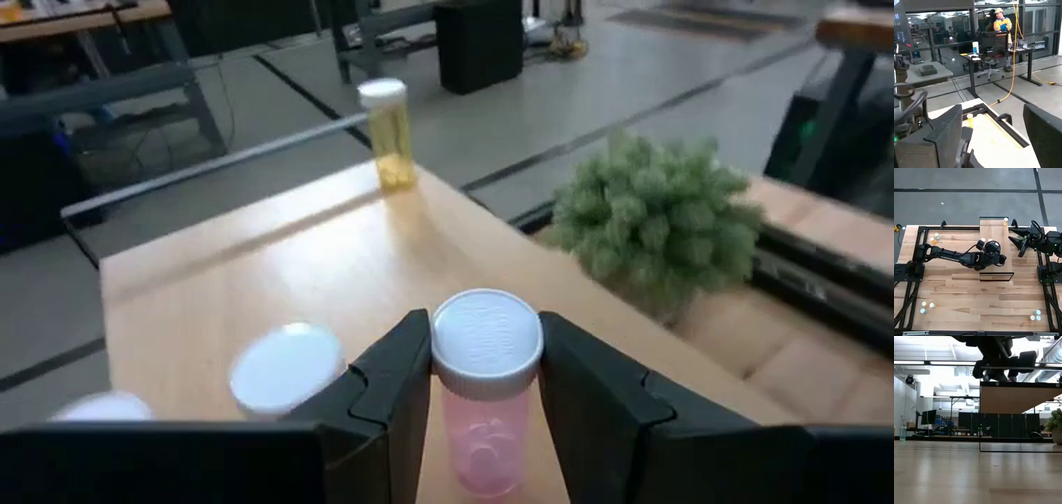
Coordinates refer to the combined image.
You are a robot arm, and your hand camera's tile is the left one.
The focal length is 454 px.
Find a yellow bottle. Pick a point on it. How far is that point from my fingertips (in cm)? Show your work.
Where the fingertips would meet: at (492, 334), depth ≈ 11.0 cm
Yellow bottle: at (387, 131), depth ≈ 26.5 cm
Ahead = object depth - fingertip depth = 26.5 - 11.0 = 15.5 cm
Right of the fingertips ≈ -4.7 cm
Down from the fingertips ≈ -9.1 cm
Distance = √(ahead² + right² + down²) = √(15.5² + (-4.7)² + (-9.1)²) = 18.6 cm
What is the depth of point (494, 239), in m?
0.237
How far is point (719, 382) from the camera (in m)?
0.160
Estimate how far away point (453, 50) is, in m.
2.879
